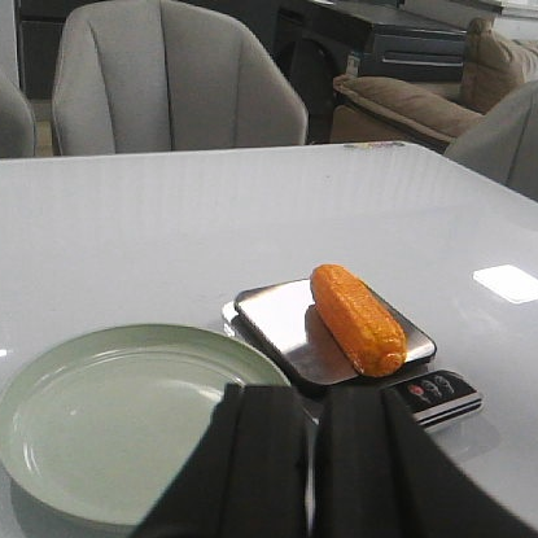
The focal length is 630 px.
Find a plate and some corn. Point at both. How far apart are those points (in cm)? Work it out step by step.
Plate: pixel (97, 424), depth ≈ 43.6 cm
Corn: pixel (368, 333), depth ≈ 47.5 cm
Gap in the image plane ≈ 19.7 cm
Depth gap = 47.5 - 43.6 = 3.9 cm
Total distance = √(gap in the image plane² + depth gap²) = √(19.7² + 3.9²) = 20.1 cm
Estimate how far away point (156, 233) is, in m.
0.716
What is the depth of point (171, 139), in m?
1.257
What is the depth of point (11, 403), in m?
0.415
